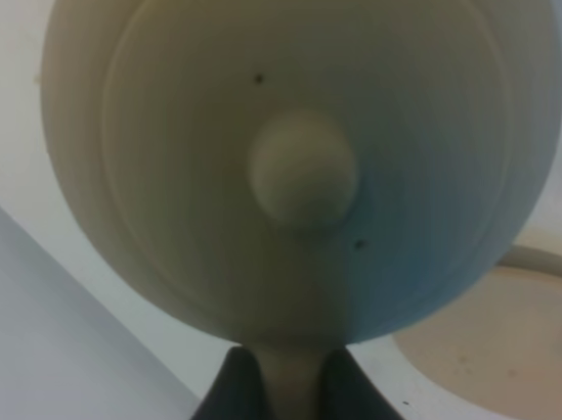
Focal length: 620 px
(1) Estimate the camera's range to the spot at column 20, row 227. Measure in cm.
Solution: 36.0 cm
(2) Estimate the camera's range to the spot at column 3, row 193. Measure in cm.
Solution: 34.6 cm
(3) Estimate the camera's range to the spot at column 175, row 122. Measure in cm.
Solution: 9.4 cm
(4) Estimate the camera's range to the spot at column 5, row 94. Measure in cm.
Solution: 28.2 cm
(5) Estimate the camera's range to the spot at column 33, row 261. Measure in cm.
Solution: 37.7 cm
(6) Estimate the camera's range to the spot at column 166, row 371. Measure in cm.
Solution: 43.3 cm
